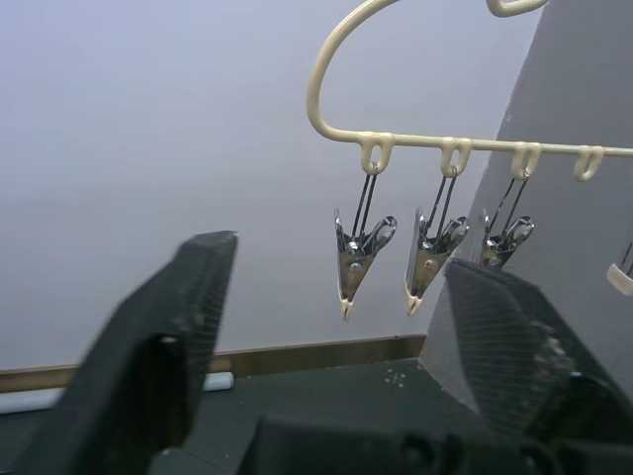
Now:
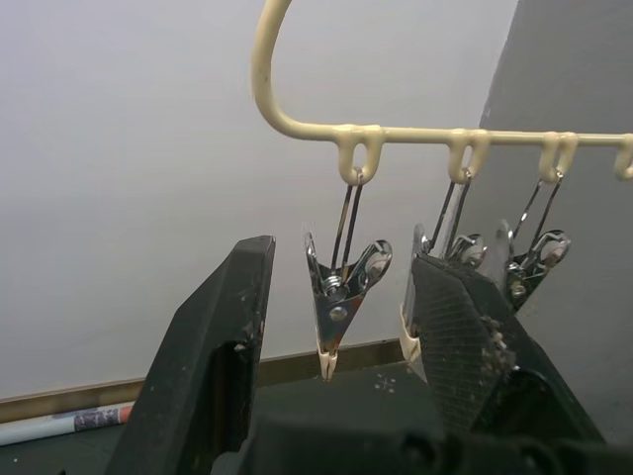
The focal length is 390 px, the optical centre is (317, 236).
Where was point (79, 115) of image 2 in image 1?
[121, 103]
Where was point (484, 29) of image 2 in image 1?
[506, 30]
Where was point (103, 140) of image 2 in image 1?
[141, 127]
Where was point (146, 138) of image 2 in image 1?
[180, 126]
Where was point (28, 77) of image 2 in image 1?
[78, 68]
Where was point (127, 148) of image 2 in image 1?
[162, 136]
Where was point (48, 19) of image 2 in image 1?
[99, 15]
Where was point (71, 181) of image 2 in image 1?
[111, 164]
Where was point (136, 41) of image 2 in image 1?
[176, 36]
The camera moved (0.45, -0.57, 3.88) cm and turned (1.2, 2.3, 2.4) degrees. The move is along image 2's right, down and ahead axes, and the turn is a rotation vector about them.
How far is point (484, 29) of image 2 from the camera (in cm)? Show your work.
Match in image 1: (506, 30)
Lens distortion: small
Without the rotation = (506, 30) rotated by (-1.2, -2.3, -2.4) degrees = (477, 37)
Disparity in y = 37 - 29 = 8 px, too small to triangulate
Estimated depth ≈ 69.2 cm
